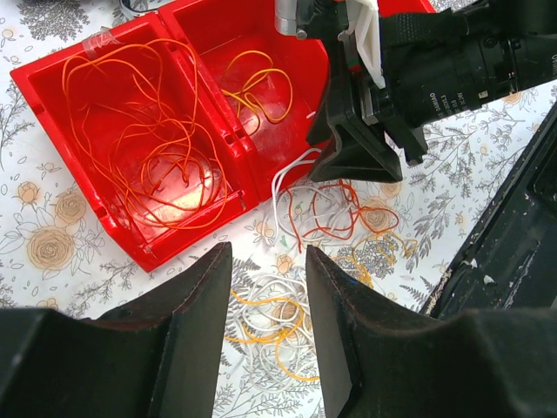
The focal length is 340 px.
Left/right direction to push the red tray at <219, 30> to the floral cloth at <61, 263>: left.
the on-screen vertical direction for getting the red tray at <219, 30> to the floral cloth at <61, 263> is down
